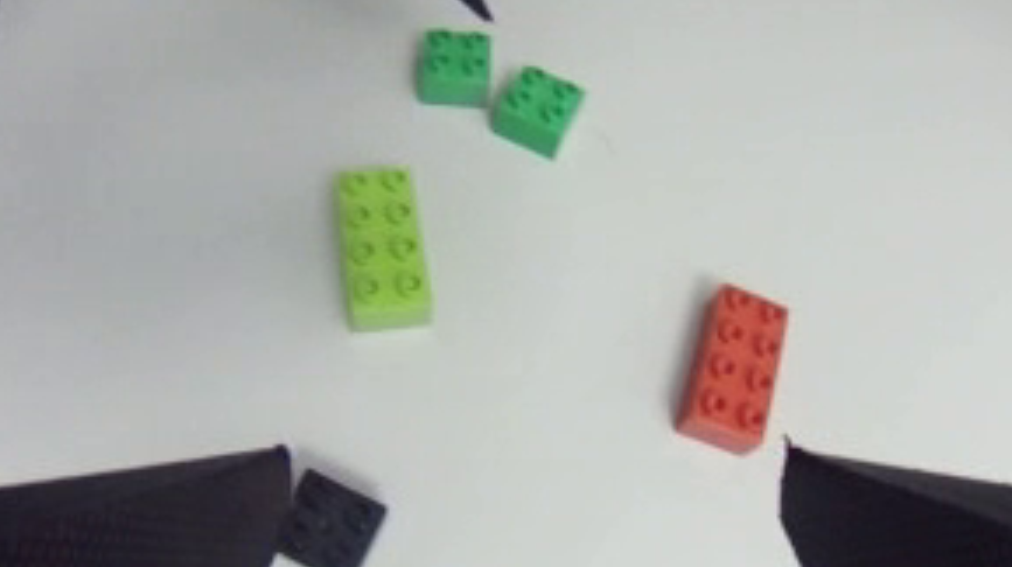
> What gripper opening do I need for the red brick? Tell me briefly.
Approximately 3.7 cm.
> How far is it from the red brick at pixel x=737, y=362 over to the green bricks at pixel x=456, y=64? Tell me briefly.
~18.2 cm
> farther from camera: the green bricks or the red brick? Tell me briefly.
Looks like the green bricks.
